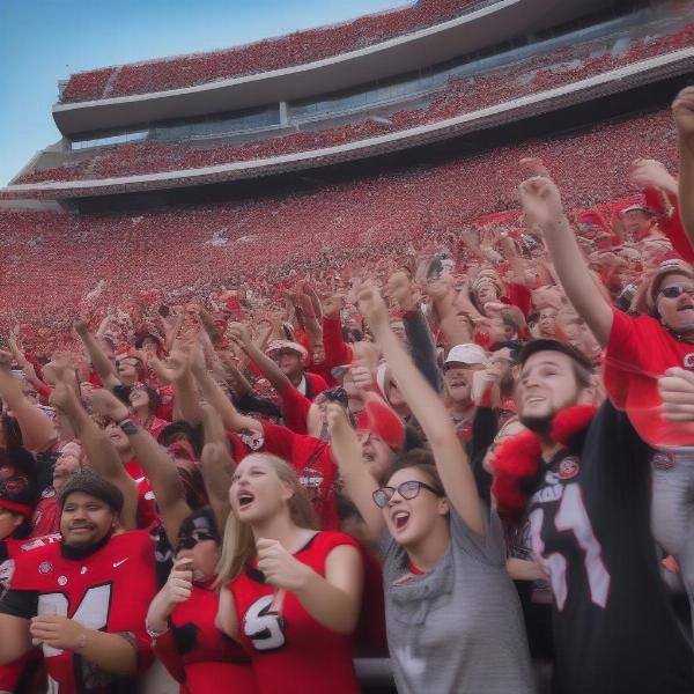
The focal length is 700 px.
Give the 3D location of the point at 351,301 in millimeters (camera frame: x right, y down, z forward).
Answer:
(37, -412, 6297)

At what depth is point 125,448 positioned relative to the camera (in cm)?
344

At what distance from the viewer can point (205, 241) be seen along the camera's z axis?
2248 centimetres

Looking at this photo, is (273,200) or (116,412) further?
(273,200)

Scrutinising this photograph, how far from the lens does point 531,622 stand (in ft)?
6.46

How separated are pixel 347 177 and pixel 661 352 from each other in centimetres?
2200

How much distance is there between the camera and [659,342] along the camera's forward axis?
6.68 ft

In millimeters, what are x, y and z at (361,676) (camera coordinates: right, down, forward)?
(44, 1001, 2121)

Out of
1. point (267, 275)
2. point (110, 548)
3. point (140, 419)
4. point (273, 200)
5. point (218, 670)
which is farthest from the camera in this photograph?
point (273, 200)

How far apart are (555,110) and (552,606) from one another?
19228 mm

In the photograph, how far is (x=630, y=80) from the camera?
680 inches

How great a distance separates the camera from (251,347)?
3.78 m

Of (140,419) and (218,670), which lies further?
(140,419)

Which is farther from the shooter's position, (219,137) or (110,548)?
(219,137)

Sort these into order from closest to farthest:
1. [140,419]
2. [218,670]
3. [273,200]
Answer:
[218,670]
[140,419]
[273,200]

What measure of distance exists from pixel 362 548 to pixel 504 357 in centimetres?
86

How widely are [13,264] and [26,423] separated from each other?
20981 mm

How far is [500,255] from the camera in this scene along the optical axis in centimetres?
655

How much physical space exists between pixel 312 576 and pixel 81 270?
2185cm

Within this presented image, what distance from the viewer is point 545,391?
1.89 meters

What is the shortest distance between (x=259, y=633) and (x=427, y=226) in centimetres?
1490

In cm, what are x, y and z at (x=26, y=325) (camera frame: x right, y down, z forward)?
(-747, -50, 1623)

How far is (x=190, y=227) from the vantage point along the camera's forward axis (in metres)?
23.7
